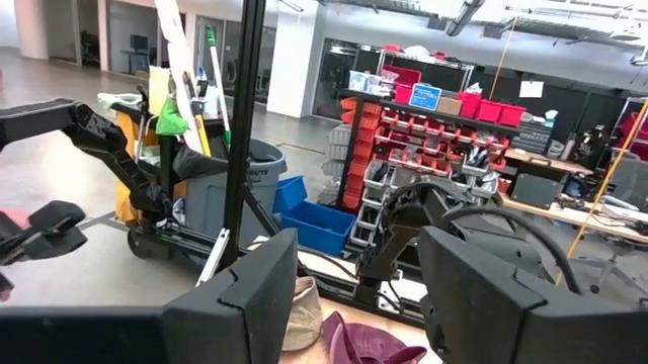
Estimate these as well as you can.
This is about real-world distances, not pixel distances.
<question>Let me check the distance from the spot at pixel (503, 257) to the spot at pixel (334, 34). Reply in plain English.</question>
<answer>I'd say 5.57 meters.</answer>
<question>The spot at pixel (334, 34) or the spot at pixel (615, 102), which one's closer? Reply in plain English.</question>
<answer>Closer: the spot at pixel (615, 102)</answer>
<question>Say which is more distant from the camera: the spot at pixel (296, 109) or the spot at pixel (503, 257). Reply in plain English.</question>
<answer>The farther one is the spot at pixel (296, 109).</answer>
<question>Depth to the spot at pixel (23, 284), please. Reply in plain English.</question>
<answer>Roughly 1.69 meters from the viewpoint.</answer>
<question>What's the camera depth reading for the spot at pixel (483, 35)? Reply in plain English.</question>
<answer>I'd say 4.61 meters.</answer>
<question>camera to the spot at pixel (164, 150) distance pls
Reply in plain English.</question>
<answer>Around 1.75 meters.</answer>
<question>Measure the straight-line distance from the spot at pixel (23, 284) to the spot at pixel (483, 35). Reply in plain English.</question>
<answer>The distance is about 5.51 meters.</answer>
